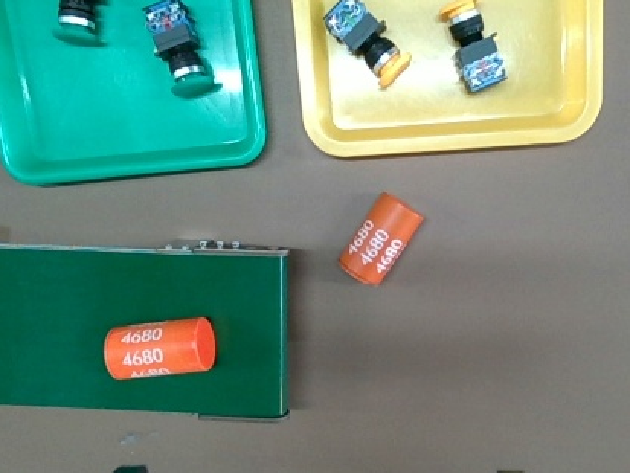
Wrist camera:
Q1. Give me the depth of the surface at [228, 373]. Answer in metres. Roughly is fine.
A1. Approx. 0.54 m.

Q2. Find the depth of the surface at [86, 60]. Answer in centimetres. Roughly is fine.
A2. Approx. 58 cm.

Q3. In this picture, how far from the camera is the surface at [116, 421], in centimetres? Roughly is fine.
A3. Approx. 63 cm.

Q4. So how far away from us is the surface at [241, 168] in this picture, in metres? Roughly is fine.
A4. Approx. 0.58 m.

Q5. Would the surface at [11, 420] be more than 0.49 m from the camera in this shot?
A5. Yes.

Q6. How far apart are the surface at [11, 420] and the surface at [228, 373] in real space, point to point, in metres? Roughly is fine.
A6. Approx. 0.28 m.

